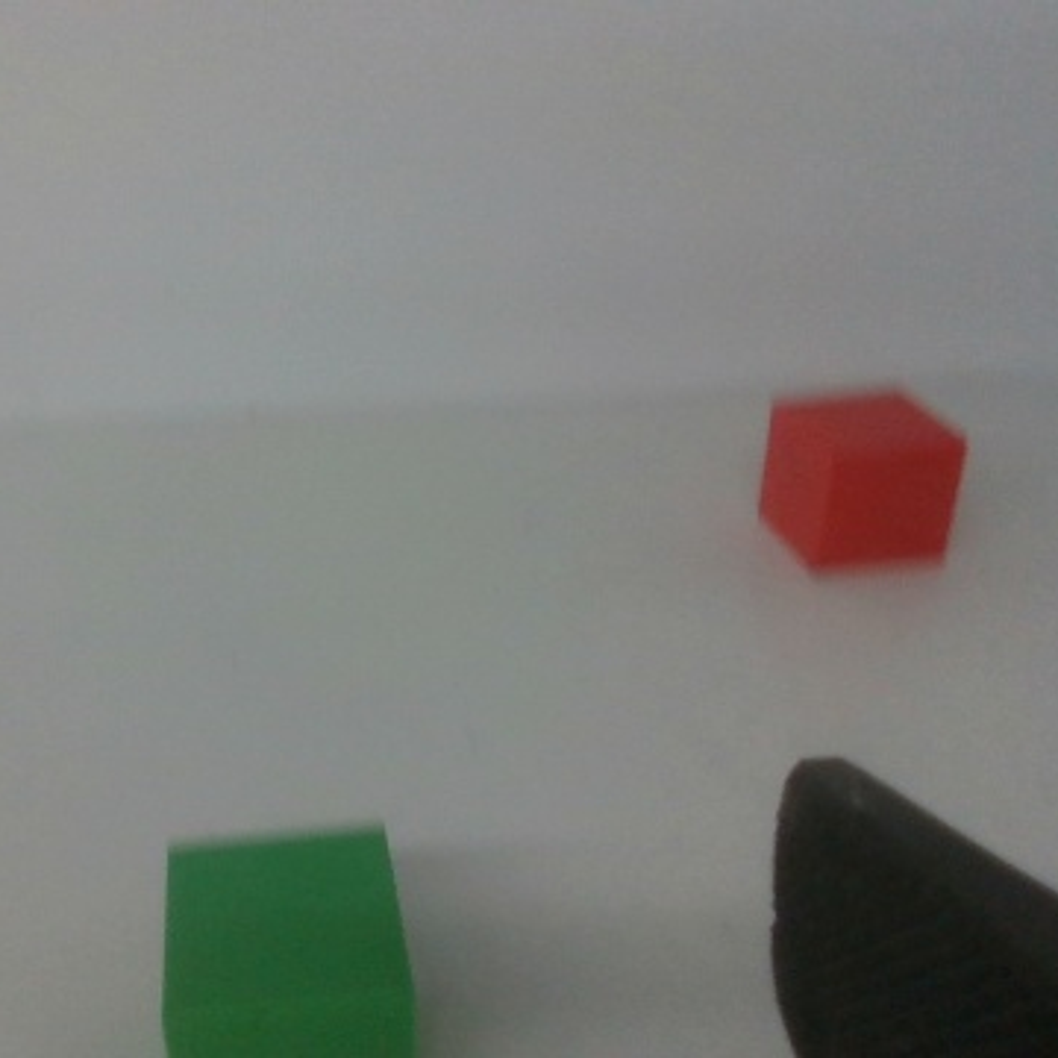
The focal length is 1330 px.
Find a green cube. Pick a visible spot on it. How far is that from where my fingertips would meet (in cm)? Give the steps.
Where the fingertips would meet: at (382, 855), depth ~ 11.9 cm
Green cube: at (289, 941), depth ~ 27.0 cm
Forward = object depth - fingertip depth = 27.0 - 11.9 = 15.1 cm
Right of the fingertips ~ -1.4 cm
Down from the fingertips ~ 5.4 cm
Distance = sqrt(forward**2 + right**2 + down**2) = sqrt(15.1**2 + (-1.4)**2 + 5.4**2) = 16.1 cm
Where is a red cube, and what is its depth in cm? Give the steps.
Position in the image: (862, 480)
Edge pixels: (762, 480), (959, 480)
Size in pixels = 959 - 762 = 197 px
Real size ~ 6.9 cm
Distance from the camera = focal length * real size / size in pixels = 1330 * 6.9 / 197 = 46.6 cm
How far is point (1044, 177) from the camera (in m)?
0.602
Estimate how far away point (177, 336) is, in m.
0.630
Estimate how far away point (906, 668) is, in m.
0.438
